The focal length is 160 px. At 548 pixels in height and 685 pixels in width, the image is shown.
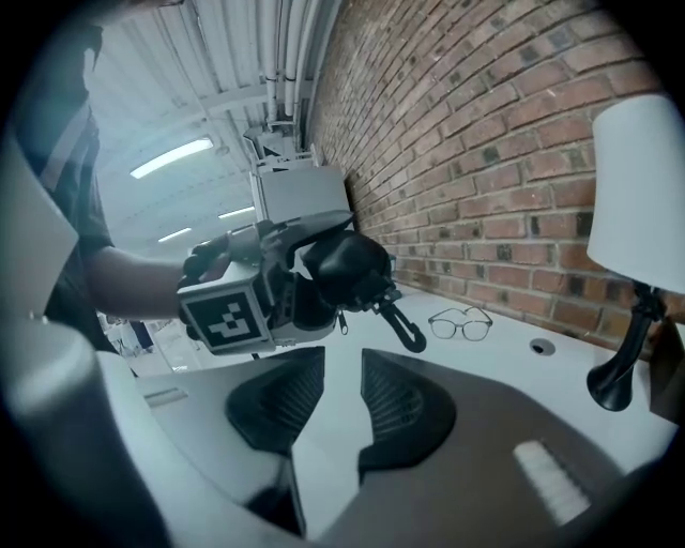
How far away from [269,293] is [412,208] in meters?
0.604

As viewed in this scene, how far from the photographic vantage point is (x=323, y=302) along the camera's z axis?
0.166 meters

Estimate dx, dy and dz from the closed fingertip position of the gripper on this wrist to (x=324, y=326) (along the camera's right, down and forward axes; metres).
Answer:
(-0.014, 0.003, 0.042)

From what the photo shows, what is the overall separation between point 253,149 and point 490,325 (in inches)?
109.05

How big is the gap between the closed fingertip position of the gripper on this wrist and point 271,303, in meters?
0.059

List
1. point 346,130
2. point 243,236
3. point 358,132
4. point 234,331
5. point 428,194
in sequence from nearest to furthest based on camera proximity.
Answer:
1. point 234,331
2. point 243,236
3. point 428,194
4. point 358,132
5. point 346,130

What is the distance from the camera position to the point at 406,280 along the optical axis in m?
0.736

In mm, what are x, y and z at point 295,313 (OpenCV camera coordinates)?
(-46, 41, 142)

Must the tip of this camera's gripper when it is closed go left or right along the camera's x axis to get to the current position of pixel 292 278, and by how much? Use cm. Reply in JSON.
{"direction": "left", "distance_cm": 5.3}

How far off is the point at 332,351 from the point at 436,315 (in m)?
0.315

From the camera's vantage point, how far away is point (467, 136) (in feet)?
0.927

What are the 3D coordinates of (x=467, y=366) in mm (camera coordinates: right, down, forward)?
(223, 183, 230)

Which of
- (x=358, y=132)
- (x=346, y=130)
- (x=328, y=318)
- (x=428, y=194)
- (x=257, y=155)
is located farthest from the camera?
(x=257, y=155)

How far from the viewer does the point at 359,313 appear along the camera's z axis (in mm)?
571

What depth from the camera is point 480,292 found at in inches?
15.15

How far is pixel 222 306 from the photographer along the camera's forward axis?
0.091 m

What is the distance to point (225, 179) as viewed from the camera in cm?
255.4

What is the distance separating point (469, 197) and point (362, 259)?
1.371 feet

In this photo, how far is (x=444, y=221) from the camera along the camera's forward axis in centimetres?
45.1

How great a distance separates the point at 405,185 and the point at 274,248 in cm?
59.7

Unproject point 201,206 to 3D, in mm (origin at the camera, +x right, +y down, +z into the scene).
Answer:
(-3535, -1514, 3026)

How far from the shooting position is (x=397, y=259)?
2.486ft

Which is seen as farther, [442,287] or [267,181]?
[267,181]

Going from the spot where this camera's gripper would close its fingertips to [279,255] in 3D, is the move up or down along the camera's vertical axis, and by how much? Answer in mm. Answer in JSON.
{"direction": "up", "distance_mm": 66}

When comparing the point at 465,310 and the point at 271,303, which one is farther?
the point at 465,310

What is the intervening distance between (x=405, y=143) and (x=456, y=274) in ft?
1.622
